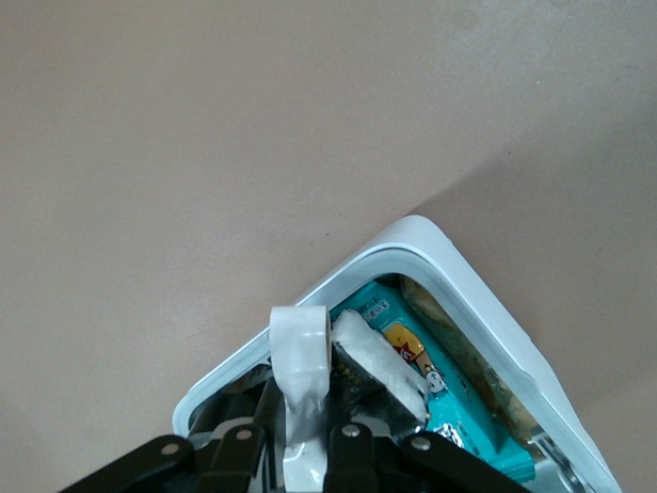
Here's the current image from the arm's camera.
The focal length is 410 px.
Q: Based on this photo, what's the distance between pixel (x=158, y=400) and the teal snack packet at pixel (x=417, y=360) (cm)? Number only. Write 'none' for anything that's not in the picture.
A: 25.7
